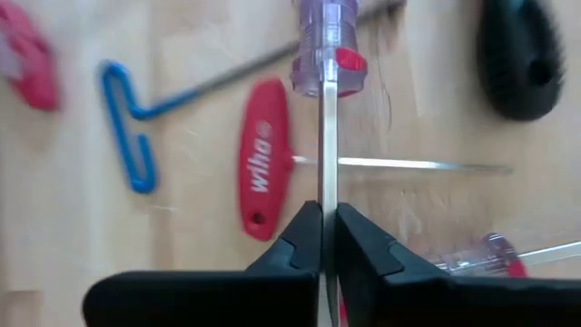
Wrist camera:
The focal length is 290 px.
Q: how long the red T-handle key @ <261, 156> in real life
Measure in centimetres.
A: 8.0cm
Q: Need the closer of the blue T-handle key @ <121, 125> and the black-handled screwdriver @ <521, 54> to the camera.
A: the black-handled screwdriver
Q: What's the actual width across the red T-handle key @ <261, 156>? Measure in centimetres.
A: 2.7cm
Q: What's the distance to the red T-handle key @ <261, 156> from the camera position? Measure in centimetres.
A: 14.0cm
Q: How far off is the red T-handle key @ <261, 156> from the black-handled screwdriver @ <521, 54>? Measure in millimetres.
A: 116mm
